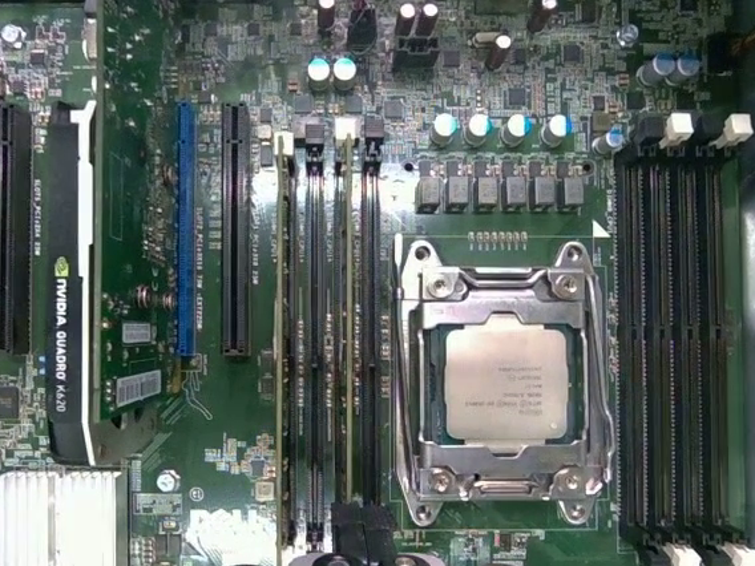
What's the straight distance from the slim long green circuit-board stick at x=342, y=334 over to the green motherboard at x=238, y=440? I need it in metres. Leave out the unit. -> 0.054
From this photo, how wide is the square silver processor chip at x=505, y=383? I need it in metres. Leave out the unit. -> 0.044
Do you think the wide black expansion card at x=71, y=266 or the square silver processor chip at x=505, y=383 is closer to the camera? -> wide black expansion card
Give me the depth of the slim long green circuit-board stick at x=342, y=334. I need it in metres. Leave out the unit. -> 0.191
